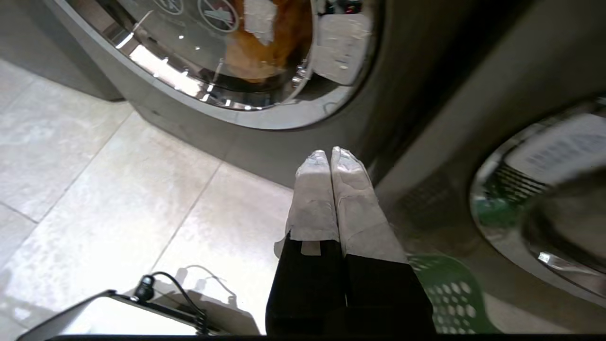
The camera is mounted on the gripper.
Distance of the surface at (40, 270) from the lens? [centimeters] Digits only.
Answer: 88.9
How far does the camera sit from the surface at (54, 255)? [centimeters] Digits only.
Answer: 90.5
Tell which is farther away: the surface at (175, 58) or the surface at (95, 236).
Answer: surface at (95, 236)
